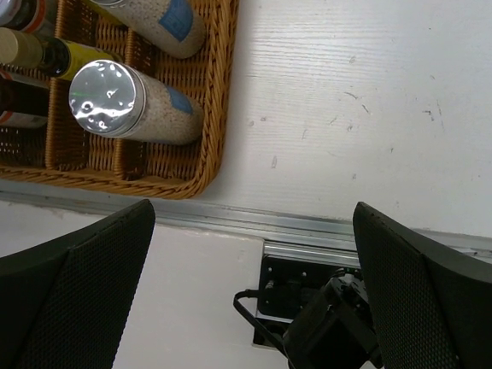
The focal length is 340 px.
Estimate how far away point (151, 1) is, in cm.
27.7
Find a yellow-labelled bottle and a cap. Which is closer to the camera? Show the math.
Yellow-labelled bottle: at (56, 56), depth ≈ 29.7 cm
Cap: at (106, 90), depth ≈ 24.5 cm
Depths: 24.5 < 29.7
Closer: cap
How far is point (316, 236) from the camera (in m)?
0.38
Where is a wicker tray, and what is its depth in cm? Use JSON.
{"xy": [60, 155], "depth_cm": 38.2}
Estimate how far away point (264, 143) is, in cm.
38.8
